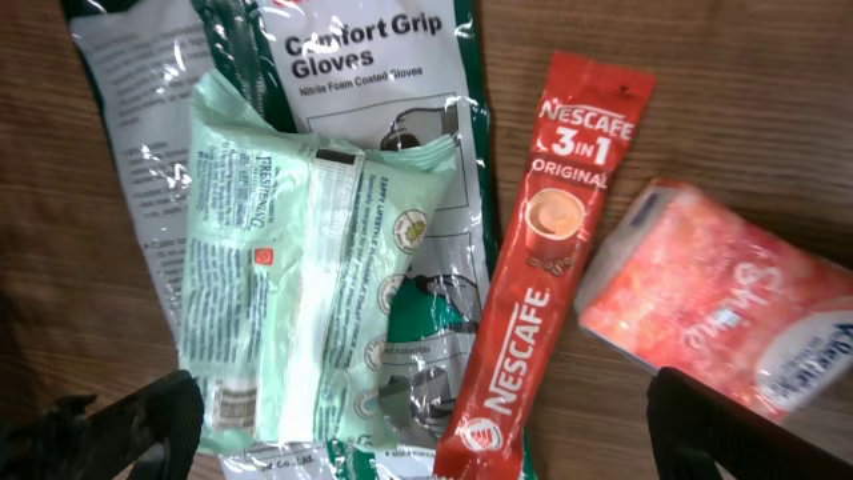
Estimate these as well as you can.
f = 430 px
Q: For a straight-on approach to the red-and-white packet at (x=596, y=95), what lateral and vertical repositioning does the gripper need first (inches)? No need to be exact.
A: 2in to the right, 2in up.
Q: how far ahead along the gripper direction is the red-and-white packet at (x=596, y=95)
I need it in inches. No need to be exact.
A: 3in.
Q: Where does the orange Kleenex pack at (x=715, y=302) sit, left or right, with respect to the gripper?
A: Right.
